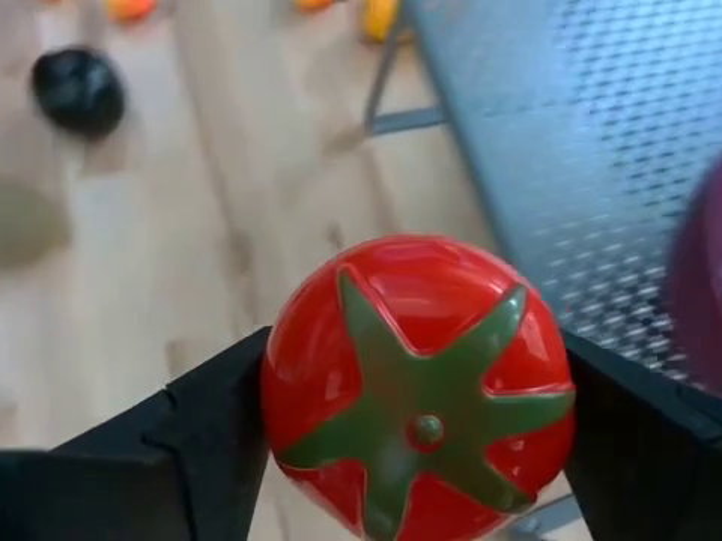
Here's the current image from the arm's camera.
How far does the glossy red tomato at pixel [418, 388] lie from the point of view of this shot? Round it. around 0.07m
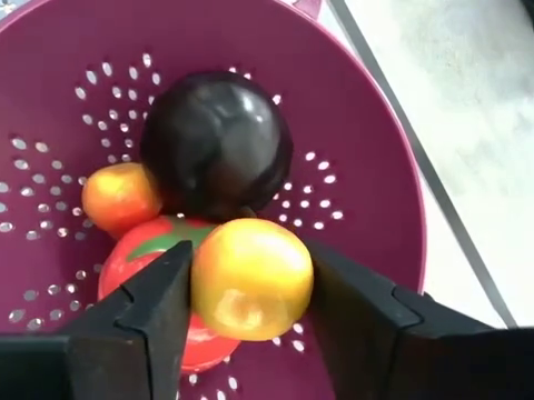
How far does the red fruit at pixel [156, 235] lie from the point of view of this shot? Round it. around 0.13m
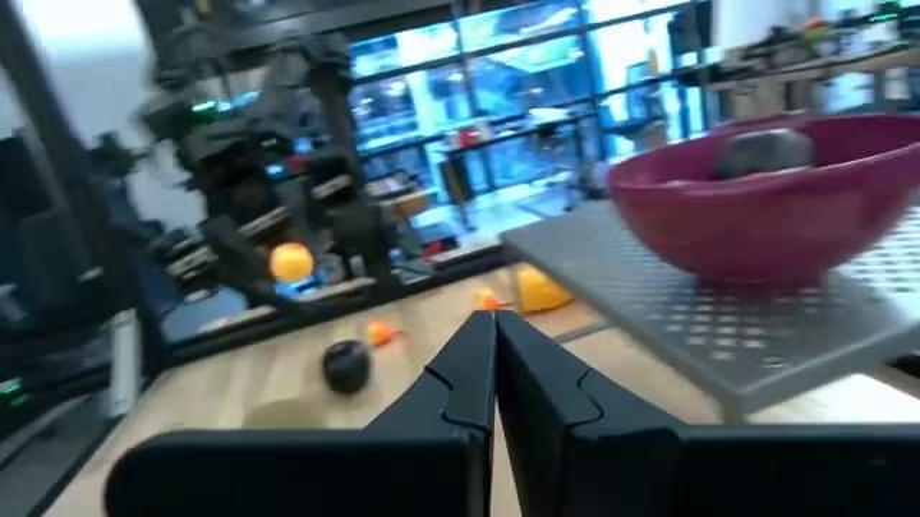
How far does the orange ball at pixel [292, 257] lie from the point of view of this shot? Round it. around 0.36m
